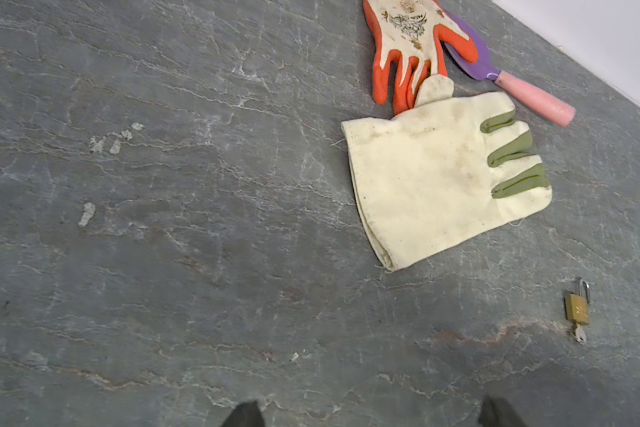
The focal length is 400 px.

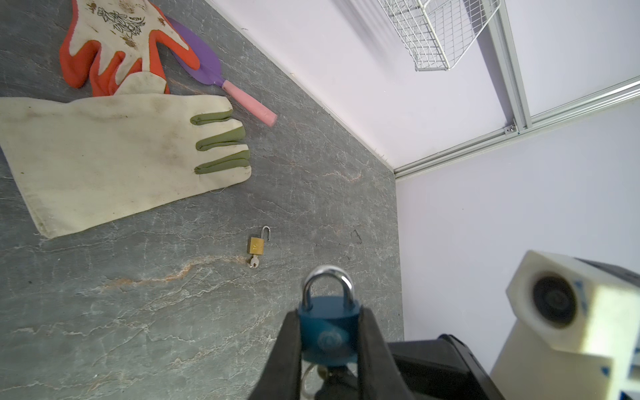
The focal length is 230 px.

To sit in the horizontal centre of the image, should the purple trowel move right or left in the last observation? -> right
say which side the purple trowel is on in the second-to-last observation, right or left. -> right
